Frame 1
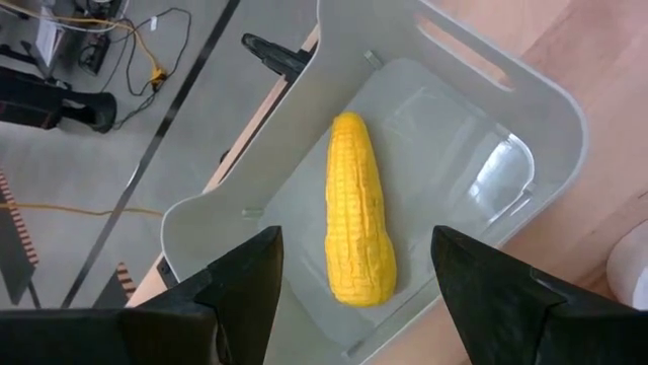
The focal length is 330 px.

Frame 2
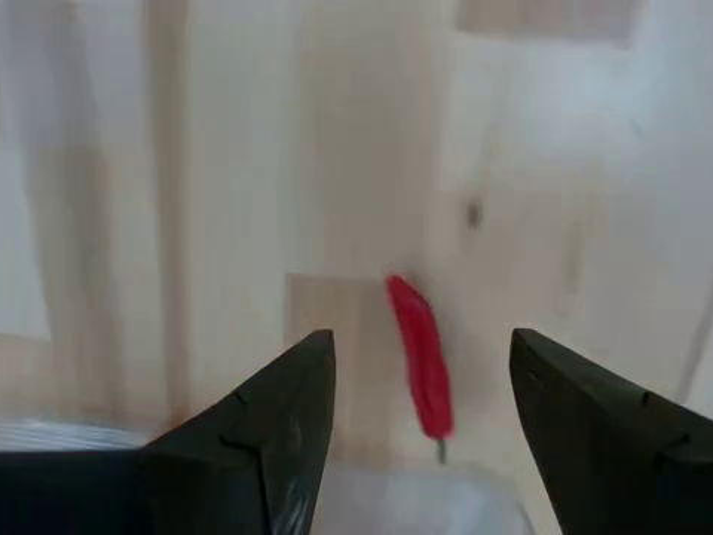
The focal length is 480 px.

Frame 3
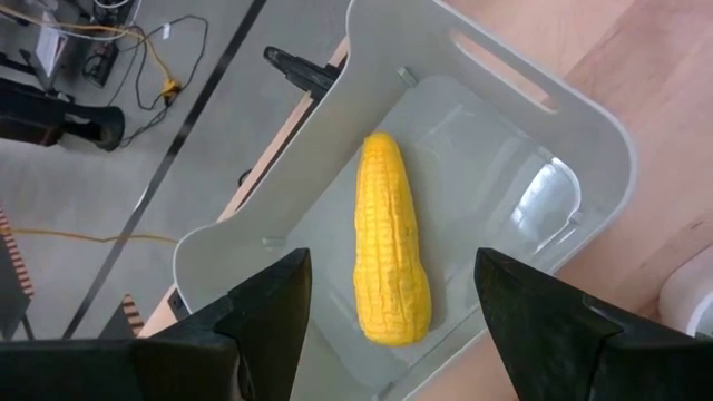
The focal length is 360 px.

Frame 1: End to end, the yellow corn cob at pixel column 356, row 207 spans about 4.8 inches.
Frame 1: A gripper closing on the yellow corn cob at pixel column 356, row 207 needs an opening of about 1.4 inches.
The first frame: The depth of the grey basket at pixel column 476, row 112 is 7.8 inches.
